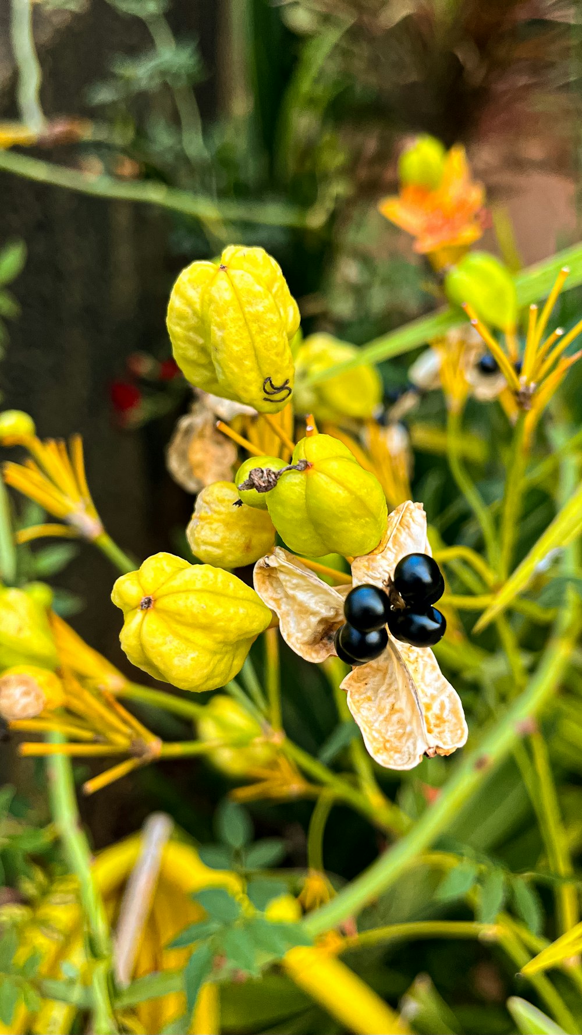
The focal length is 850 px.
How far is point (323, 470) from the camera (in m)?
0.093
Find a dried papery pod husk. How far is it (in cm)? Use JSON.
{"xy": [402, 671], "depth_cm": 9.7}
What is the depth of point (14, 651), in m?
0.128
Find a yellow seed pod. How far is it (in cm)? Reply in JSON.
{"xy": [235, 327], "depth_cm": 10.0}
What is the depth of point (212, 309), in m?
0.101
